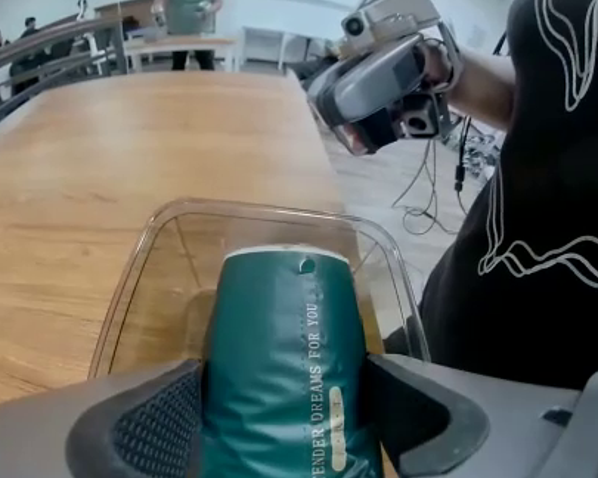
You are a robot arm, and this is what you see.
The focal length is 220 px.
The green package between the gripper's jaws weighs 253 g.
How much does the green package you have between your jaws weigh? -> 253 g
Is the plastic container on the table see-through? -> Yes, it's clear.
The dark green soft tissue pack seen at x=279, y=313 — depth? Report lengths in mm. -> About 81 millimeters.
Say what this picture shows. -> It shows a dark green package between my gripper's dark jaws, near a clear plastic container on a wooden table, with a person standing on the right.
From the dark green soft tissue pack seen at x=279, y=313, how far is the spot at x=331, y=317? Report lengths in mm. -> About 20 millimeters.
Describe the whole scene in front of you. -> A dark green, soft-looking package with pale lettering is between my gripper's jaws, with a clear plastic container just beyond it on a wooden table. To the right, someone in black clothing with white line patterns is holding a grey device with cameras attached. Other people and tables are visible in the background.
